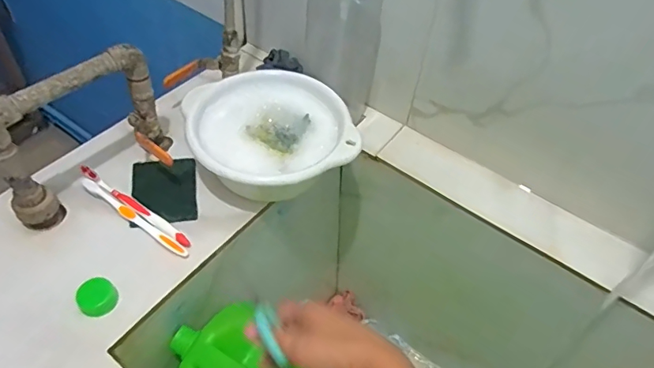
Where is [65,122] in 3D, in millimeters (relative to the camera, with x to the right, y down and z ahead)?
(-994, -232, 1830)

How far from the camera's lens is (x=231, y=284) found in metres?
0.620

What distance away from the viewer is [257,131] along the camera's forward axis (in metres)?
0.623

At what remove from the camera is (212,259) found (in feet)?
1.886

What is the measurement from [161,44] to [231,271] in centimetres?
67.7

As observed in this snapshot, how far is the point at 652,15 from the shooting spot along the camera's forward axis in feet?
1.543

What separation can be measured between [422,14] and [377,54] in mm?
92

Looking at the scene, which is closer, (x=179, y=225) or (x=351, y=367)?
(x=351, y=367)

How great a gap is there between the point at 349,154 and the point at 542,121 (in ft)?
0.790

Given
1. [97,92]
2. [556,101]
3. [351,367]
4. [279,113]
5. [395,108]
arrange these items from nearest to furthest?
[351,367]
[556,101]
[279,113]
[395,108]
[97,92]

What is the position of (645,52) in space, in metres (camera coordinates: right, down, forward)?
(0.325, -0.134, 0.491)

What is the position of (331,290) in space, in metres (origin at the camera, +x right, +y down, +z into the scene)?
(0.009, 0.213, 0.967)

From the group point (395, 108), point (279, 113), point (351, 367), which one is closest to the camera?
point (351, 367)

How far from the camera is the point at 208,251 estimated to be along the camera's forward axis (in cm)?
56.8

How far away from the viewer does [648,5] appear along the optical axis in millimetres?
468

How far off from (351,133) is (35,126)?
162.5 centimetres

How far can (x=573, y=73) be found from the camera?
53.9 cm

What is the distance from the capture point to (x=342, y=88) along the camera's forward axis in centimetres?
67.7

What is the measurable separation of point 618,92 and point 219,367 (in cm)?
53.2

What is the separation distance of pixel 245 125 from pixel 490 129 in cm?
32.5

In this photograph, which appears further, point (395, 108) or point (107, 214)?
point (395, 108)

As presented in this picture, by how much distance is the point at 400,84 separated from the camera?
0.704 m

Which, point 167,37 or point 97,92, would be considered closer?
point 167,37
